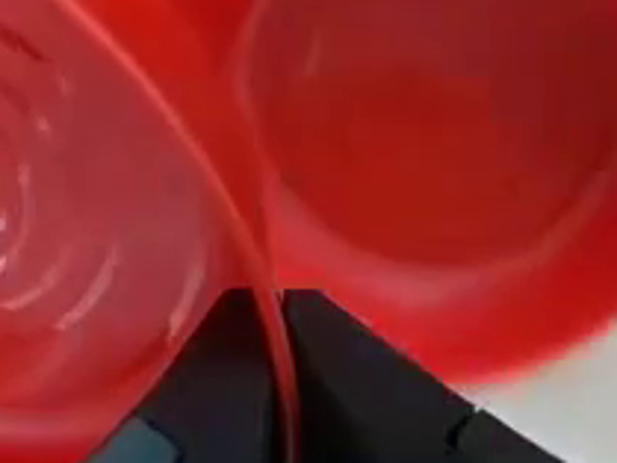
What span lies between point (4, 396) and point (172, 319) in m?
0.031

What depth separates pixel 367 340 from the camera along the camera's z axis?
92 mm

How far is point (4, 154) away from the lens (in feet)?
0.427

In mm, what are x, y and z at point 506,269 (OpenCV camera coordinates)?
(41, 8, 211)

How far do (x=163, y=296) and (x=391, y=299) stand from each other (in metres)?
0.090

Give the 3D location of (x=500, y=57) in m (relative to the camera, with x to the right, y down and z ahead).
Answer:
(0.041, -0.038, 0.212)

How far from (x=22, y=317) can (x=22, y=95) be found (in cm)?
3.4

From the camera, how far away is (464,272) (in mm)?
214

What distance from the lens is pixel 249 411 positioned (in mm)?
76

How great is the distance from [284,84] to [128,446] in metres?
0.164

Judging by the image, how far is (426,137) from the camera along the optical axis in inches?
8.57

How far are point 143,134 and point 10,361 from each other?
0.143 feet

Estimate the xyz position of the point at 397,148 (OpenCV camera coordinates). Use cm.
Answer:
(1.9, -1.9, 21.9)

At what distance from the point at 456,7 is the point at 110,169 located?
11.2cm

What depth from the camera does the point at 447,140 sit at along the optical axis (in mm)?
217

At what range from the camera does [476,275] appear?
0.213 meters

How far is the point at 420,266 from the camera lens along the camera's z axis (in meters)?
0.218

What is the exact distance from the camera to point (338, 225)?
222 millimetres
